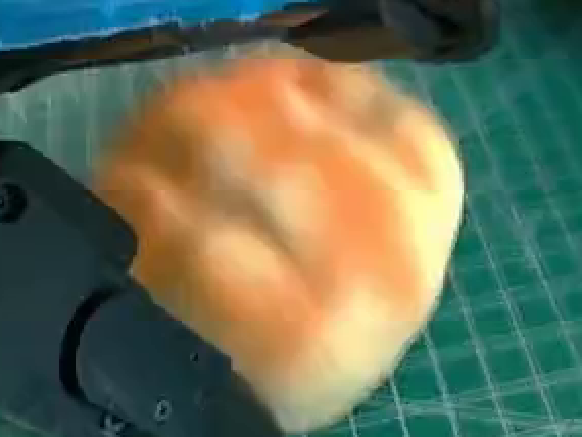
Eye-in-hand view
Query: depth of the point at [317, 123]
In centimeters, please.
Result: Roughly 14.4 centimeters from the viewpoint.
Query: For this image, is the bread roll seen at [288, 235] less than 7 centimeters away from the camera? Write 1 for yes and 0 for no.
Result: 0
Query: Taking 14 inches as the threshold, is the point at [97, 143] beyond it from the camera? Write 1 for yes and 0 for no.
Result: 0
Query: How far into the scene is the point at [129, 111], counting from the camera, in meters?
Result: I'd say 0.199 meters.
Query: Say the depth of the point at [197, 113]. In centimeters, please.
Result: I'd estimate 14.4 centimeters.
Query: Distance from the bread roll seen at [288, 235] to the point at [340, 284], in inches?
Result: Around 0.5 inches, point to point.
